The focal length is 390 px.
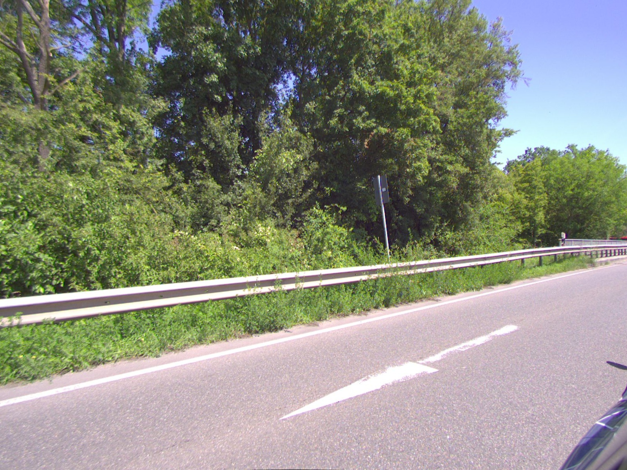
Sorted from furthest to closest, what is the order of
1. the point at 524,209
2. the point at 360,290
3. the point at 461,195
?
the point at 524,209 → the point at 461,195 → the point at 360,290

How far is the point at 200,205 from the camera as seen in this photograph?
390 inches

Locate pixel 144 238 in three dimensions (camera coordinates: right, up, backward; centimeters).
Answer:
(-327, -7, -740)

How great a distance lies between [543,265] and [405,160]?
8.08m

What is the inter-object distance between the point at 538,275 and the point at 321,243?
8211mm

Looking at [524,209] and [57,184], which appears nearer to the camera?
[57,184]

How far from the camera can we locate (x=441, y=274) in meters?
9.51

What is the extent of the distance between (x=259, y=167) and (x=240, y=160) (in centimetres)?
100

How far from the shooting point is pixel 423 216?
615 inches

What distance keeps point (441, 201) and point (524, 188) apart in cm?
4454

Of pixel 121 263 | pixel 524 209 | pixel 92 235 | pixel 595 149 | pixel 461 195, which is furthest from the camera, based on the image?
pixel 595 149

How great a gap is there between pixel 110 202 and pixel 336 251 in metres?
5.97

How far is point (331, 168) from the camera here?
12974 mm

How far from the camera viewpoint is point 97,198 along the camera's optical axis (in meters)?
6.44

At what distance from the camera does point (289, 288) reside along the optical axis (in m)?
6.51

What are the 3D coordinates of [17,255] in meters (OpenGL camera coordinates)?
(-4.27, -0.28, -5.44)

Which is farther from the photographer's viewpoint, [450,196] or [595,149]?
[595,149]

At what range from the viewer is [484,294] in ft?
31.4

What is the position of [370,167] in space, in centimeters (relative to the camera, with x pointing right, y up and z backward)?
(192, 220, -1324)

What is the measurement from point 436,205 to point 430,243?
3.66 m

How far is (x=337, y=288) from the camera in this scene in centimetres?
762

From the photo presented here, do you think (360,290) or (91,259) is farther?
(360,290)

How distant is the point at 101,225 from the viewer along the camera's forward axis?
20.8 ft
